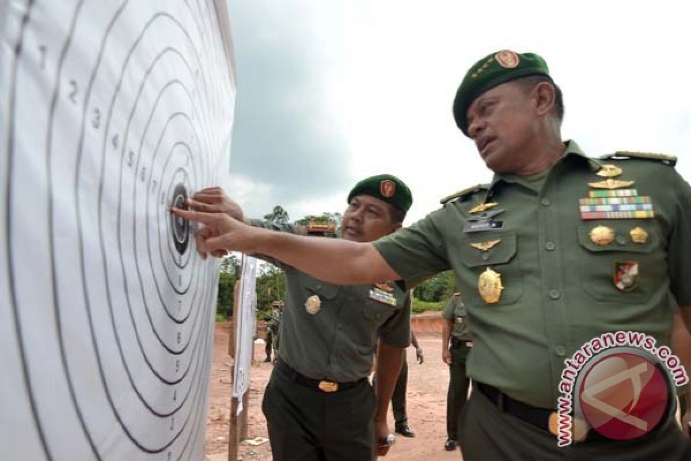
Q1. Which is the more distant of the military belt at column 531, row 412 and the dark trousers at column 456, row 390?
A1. dark trousers

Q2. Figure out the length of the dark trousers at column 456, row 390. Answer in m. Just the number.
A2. 0.83

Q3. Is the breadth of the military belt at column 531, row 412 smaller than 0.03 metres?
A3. no

